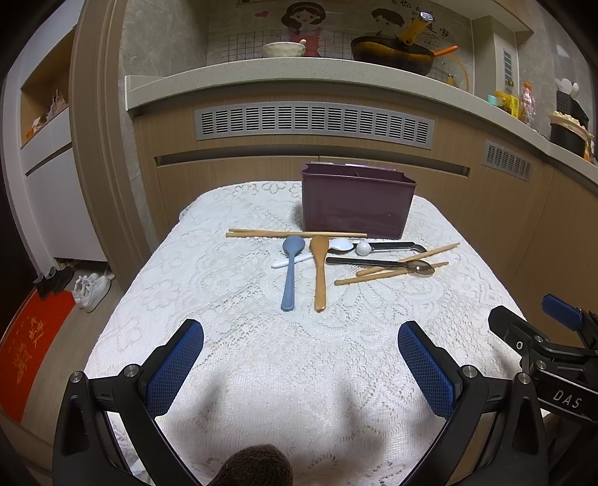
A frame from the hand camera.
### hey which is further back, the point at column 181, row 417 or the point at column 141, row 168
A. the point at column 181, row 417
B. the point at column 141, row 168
B

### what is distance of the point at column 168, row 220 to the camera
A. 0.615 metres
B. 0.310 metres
A

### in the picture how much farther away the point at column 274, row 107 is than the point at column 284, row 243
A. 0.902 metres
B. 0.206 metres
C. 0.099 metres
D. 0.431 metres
C

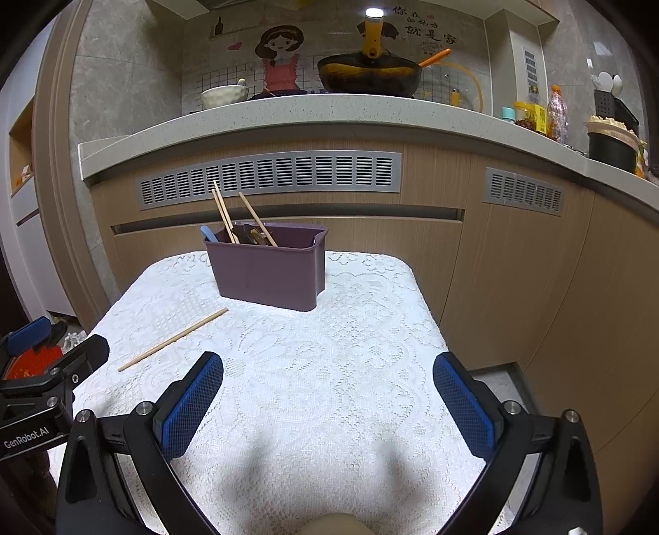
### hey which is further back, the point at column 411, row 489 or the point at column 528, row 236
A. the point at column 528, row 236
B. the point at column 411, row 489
A

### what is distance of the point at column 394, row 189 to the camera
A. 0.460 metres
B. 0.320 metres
A

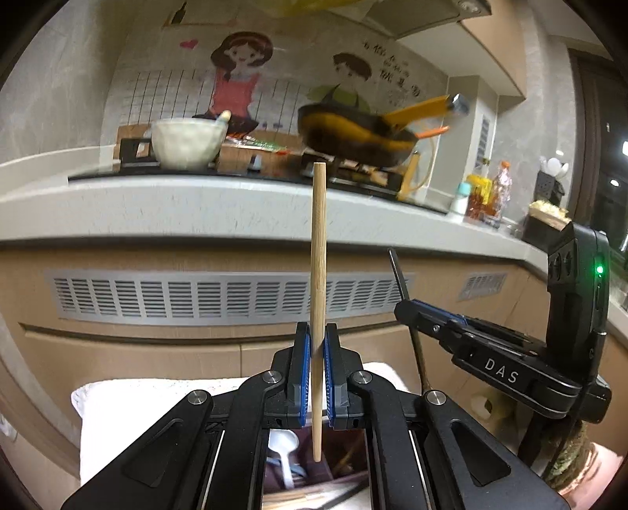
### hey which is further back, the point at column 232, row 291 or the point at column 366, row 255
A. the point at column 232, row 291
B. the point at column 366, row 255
B

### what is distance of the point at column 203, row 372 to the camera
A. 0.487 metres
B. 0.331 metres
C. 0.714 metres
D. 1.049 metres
B

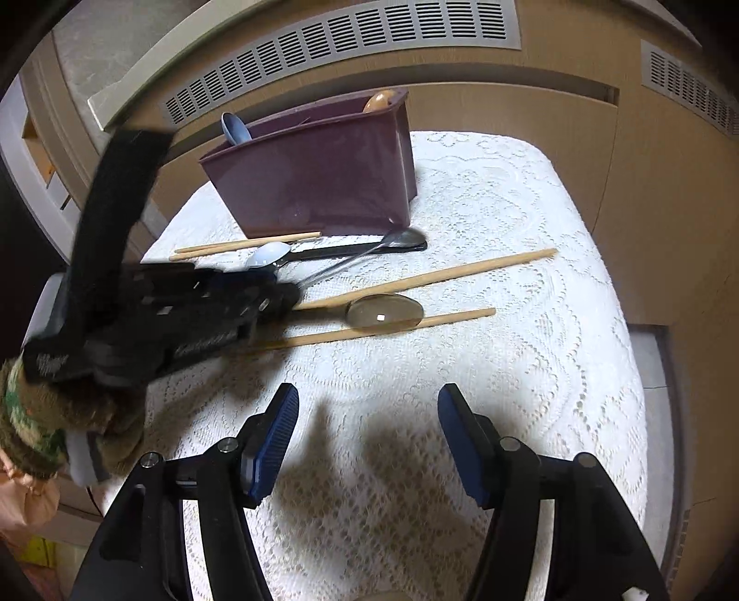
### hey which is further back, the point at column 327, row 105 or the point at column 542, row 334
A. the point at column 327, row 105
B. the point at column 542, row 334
A

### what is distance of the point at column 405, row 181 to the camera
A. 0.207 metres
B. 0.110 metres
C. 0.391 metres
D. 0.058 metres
A

